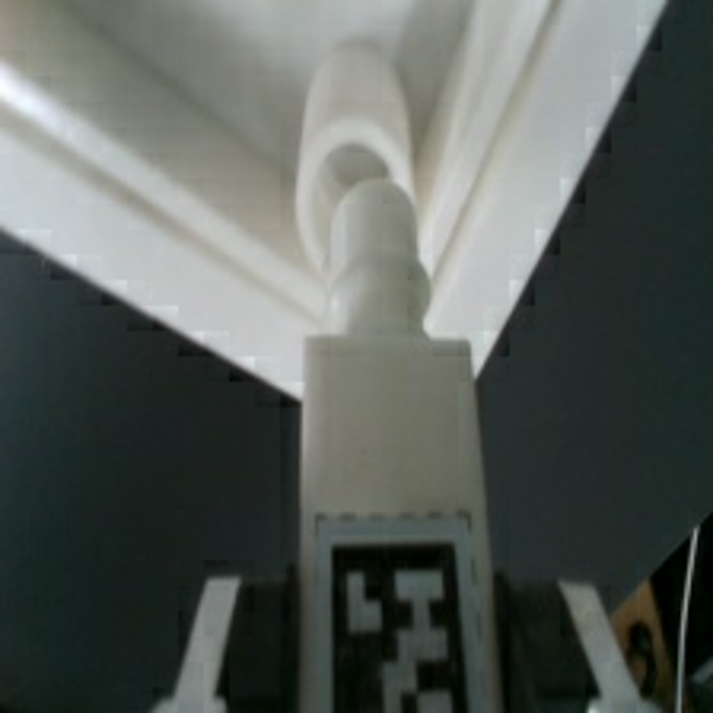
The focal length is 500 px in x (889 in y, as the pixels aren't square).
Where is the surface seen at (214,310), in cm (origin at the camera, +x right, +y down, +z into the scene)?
(-4.5, -0.7, 15.4)

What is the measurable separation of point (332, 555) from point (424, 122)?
0.103 m

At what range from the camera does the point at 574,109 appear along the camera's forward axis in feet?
0.402

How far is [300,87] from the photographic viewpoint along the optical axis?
153mm

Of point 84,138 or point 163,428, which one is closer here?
point 84,138

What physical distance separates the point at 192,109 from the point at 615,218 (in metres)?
0.140

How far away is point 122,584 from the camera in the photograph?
269 mm

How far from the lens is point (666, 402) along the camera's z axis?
0.205 meters

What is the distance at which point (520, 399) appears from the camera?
0.207m

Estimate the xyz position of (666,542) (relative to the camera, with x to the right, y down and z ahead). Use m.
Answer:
(0.146, 0.052, 0.242)

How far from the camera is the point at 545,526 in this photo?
0.783ft

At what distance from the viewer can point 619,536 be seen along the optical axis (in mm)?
240

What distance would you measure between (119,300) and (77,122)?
58 mm

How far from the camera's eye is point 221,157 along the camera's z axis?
0.156 m

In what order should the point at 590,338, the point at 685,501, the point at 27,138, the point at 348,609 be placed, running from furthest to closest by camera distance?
the point at 685,501 → the point at 590,338 → the point at 27,138 → the point at 348,609

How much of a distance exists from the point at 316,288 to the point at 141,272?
0.051m

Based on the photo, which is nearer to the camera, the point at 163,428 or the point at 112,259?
the point at 112,259

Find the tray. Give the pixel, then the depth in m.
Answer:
[144,176], 0.145 m
